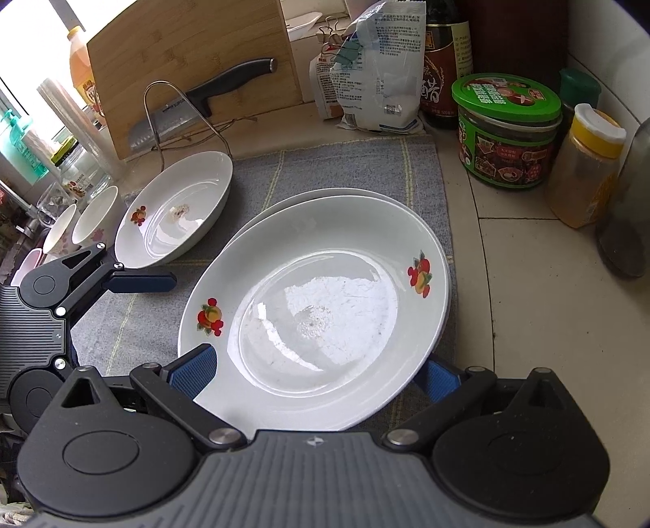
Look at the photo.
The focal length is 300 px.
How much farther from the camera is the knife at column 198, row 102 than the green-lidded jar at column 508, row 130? 14.5 centimeters
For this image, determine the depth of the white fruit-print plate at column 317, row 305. 18.6 centimeters
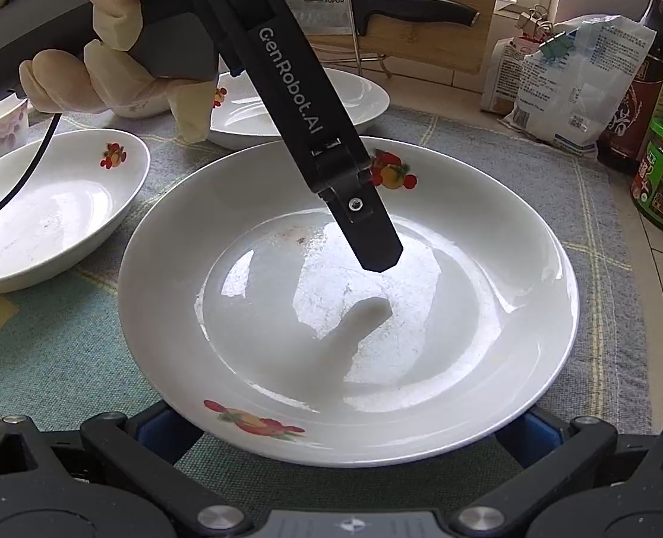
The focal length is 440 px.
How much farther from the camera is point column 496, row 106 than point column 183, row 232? 26.2 centimeters
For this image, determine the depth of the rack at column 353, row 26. 40.8 centimeters
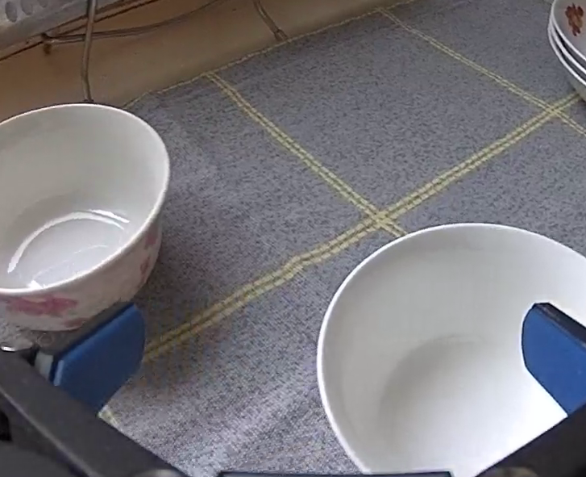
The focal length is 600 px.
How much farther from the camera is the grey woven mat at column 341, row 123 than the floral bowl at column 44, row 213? 6.0 centimeters
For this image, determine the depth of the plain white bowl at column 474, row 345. 21.9 centimeters
